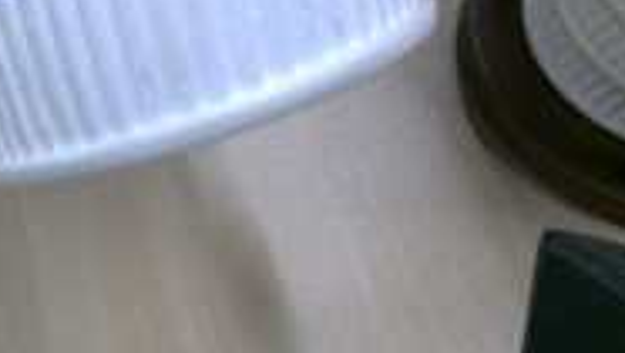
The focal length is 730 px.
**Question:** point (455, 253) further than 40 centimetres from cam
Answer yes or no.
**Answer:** no

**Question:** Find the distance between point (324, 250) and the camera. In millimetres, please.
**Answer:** approximately 189 millimetres

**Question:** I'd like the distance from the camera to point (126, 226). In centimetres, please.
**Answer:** approximately 19 centimetres

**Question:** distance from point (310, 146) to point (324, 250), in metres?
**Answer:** approximately 0.03 metres

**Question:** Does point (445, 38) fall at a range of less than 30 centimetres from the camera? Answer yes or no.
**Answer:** yes

